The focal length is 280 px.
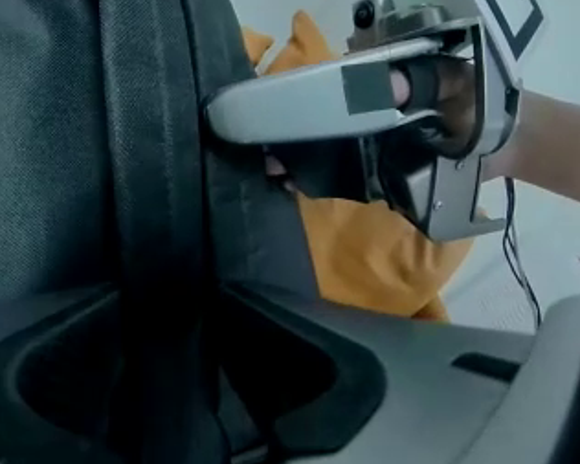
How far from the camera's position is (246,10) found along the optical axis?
15.32 inches

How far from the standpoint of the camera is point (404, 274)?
0.512 m

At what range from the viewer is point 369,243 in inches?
18.09

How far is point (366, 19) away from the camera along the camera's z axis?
0.509 ft

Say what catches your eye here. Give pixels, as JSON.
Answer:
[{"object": "shoulder strap", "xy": [145, 143]}]

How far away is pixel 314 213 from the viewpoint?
1.313 ft

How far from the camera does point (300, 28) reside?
0.315 meters

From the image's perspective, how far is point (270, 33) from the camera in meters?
0.424
